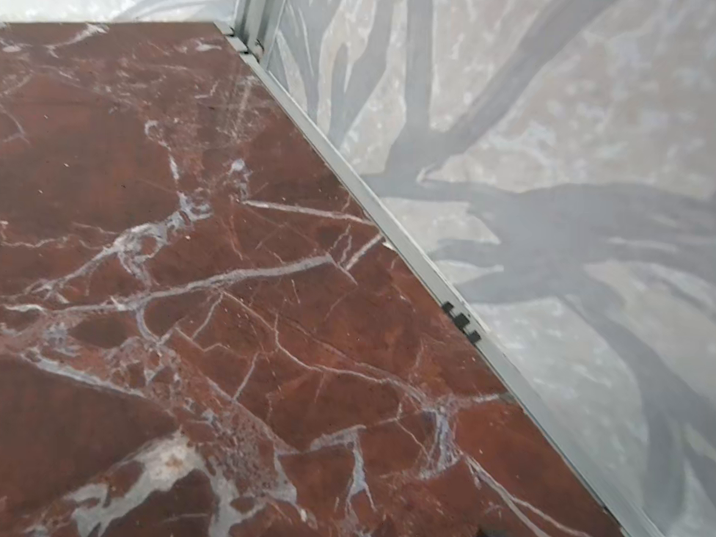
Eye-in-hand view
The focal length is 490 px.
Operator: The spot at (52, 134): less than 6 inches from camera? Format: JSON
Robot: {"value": false}
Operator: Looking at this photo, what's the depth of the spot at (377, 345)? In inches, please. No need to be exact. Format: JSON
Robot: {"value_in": 10}
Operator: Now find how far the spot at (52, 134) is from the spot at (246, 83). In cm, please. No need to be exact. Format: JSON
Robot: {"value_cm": 16}
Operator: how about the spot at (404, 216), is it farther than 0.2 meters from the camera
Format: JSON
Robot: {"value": true}
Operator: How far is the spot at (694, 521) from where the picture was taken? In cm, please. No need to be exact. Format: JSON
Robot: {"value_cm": 31}
